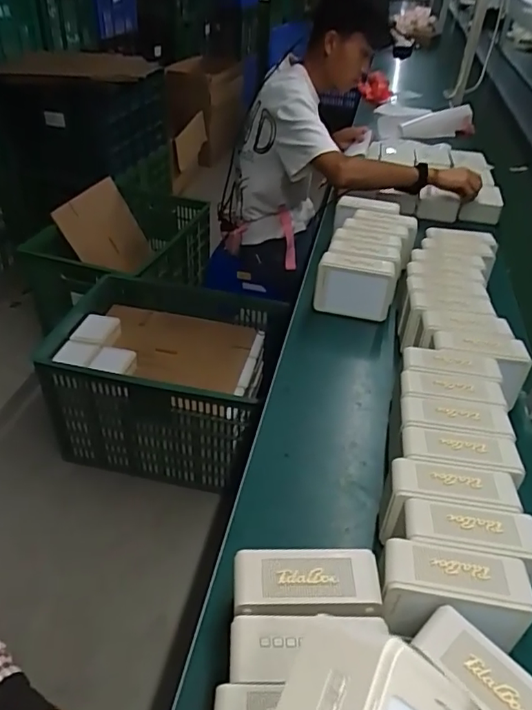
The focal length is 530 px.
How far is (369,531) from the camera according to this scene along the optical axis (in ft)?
2.162

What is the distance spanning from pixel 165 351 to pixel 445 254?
92.3 centimetres

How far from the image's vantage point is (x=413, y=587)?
1.616 ft

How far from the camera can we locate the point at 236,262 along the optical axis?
1.845 m

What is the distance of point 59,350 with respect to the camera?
59.06 inches

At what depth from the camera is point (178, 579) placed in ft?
4.823

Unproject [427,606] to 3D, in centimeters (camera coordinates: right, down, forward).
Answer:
(15.0, 23.4, 49.0)

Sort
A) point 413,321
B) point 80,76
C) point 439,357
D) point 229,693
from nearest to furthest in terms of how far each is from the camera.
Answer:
1. point 229,693
2. point 439,357
3. point 413,321
4. point 80,76

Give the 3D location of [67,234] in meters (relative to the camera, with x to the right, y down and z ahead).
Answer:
(-0.860, -0.525, 2.285)

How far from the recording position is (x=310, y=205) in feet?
5.633

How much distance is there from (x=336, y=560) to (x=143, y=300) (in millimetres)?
1400

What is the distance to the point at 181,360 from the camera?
162.1 centimetres

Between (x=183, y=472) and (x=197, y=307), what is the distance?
54.1 cm

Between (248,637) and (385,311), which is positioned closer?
(248,637)

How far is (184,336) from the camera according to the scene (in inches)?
67.33

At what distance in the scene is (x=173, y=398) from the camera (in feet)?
4.592

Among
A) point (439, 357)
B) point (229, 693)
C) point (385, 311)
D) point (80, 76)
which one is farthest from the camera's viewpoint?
point (80, 76)

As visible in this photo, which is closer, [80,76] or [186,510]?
[186,510]

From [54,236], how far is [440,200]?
1561mm

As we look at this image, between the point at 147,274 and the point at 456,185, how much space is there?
1.115 metres

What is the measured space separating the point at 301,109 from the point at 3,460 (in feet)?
4.685

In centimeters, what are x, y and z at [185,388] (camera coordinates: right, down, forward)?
(-20.9, 8.6, 135.7)

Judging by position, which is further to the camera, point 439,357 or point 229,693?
point 439,357
